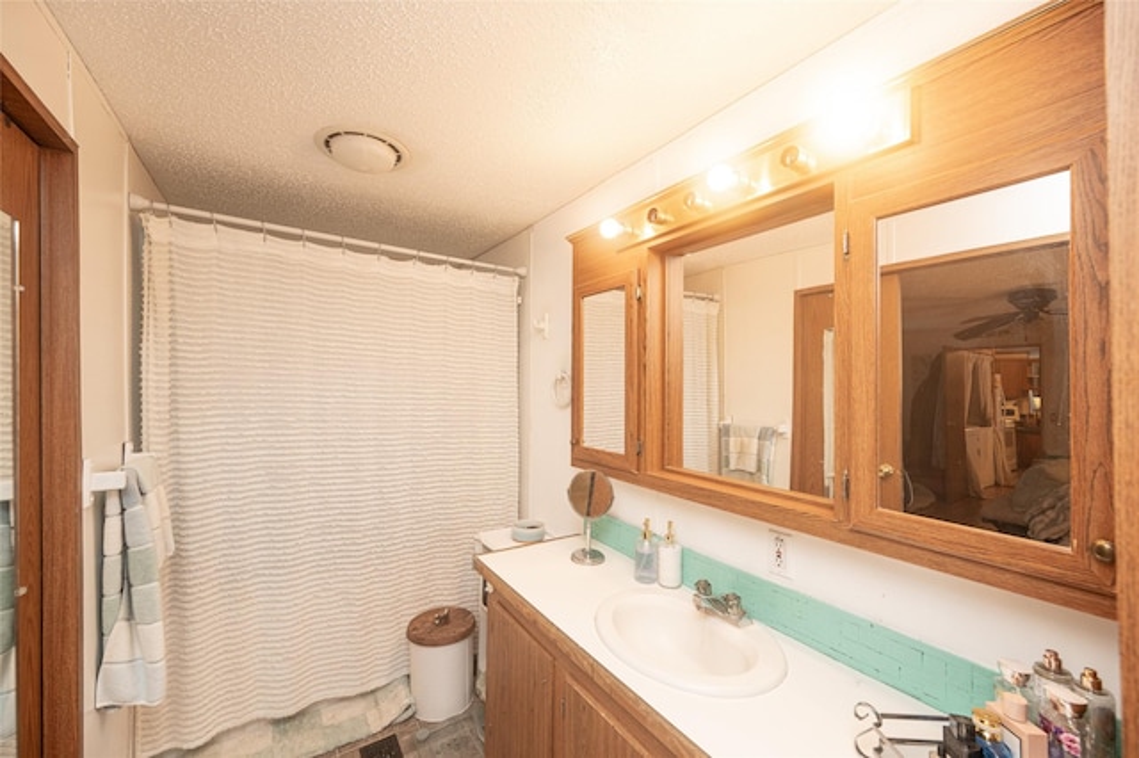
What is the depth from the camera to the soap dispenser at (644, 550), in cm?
149.6
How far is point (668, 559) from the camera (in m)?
1.431
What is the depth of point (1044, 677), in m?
0.705
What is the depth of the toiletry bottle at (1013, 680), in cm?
73.6
